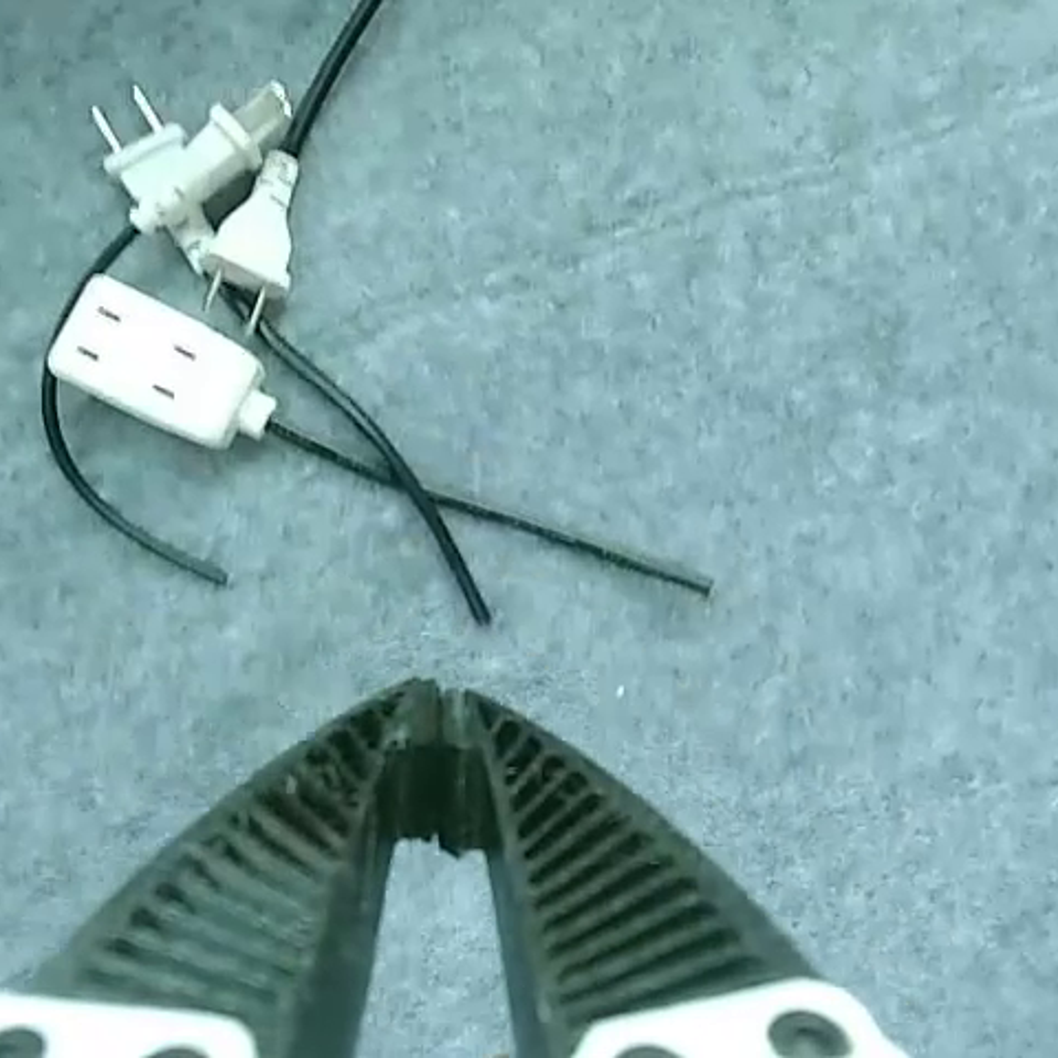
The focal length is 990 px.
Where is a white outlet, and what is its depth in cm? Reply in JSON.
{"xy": [157, 366], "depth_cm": 26.2}
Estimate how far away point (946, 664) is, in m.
0.28
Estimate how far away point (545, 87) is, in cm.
28.8
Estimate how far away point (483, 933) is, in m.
0.27
